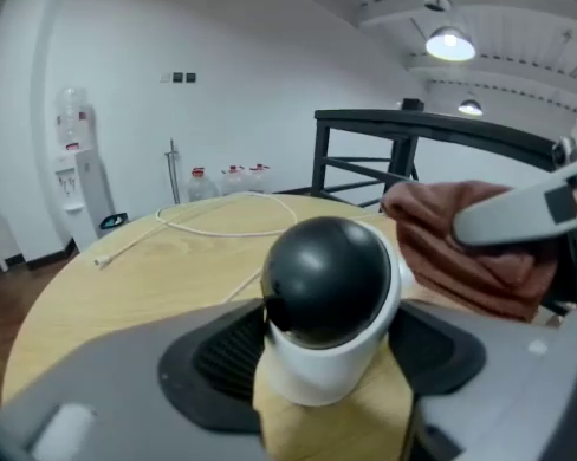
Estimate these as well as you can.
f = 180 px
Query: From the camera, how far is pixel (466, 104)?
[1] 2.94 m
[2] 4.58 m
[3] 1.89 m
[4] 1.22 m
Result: 3
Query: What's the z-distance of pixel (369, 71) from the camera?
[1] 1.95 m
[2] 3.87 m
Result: 1
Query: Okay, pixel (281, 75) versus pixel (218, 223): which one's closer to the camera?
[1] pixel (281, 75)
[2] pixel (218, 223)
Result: 2
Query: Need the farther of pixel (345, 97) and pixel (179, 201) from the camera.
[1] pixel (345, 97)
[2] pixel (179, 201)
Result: 1
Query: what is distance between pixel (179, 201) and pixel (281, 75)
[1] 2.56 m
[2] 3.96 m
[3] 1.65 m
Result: 3
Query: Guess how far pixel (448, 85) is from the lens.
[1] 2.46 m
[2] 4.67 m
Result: 1
